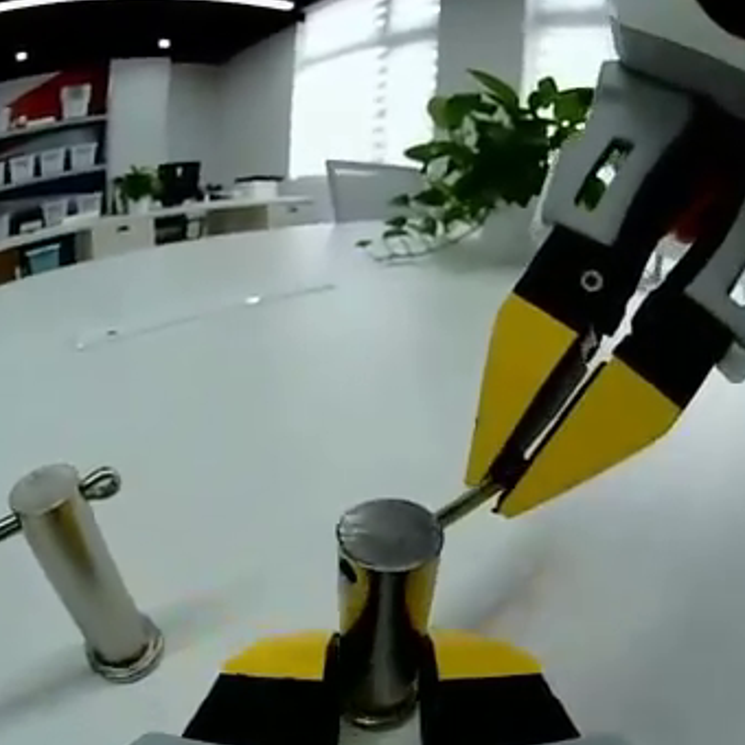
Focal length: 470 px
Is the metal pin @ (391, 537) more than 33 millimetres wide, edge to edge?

no

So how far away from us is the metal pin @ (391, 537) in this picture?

I'd say 8.4 centimetres.

